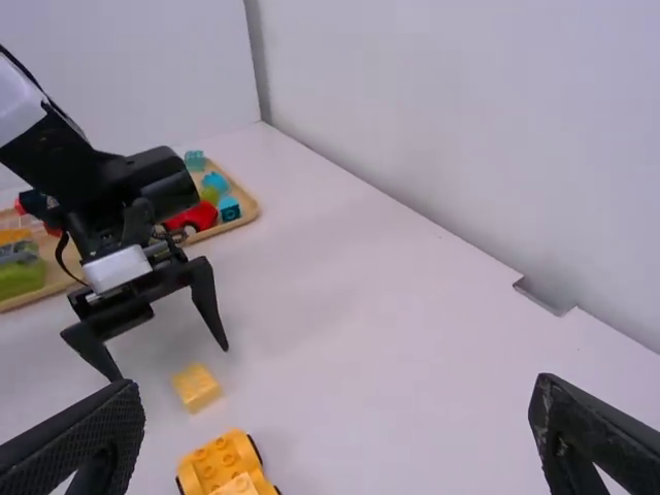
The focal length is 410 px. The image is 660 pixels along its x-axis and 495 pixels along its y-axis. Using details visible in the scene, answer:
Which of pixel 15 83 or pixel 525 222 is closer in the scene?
pixel 15 83

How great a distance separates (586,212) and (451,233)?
17.8 cm

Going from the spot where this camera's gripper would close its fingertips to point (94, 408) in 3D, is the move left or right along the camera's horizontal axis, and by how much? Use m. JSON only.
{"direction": "left", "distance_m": 0.046}

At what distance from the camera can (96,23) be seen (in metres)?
0.70

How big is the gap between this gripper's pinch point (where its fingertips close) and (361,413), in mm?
289

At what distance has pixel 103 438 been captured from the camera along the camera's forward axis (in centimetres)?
8.0

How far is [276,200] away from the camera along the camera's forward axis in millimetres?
667

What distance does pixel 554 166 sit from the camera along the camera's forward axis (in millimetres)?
446

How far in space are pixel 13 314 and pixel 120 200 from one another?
0.27m

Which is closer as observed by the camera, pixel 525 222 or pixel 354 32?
pixel 525 222

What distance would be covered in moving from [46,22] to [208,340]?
2.070 feet

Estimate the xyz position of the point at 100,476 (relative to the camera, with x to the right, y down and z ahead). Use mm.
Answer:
(-47, 46, 81)

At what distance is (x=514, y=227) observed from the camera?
1.702ft

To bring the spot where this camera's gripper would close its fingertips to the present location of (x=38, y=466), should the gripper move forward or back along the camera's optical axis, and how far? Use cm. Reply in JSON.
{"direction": "back", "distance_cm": 3.1}

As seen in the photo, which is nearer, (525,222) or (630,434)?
(630,434)

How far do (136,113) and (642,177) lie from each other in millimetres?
840

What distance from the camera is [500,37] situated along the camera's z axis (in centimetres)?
44.4

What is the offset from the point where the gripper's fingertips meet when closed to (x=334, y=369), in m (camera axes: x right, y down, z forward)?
(0.003, 0.081, 0.303)

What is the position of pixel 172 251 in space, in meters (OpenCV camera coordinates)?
(-0.143, -0.001, 0.364)

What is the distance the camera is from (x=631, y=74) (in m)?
0.36

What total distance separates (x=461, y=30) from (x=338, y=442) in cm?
47.3

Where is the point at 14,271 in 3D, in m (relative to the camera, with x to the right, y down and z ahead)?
(-0.378, 0.023, 0.478)

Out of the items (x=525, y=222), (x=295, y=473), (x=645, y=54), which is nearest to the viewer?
(x=295, y=473)

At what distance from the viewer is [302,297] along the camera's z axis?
0.48m

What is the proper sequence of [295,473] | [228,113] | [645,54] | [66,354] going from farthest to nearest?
[228,113], [66,354], [645,54], [295,473]

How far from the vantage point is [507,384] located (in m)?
0.38

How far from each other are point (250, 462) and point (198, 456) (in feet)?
0.14
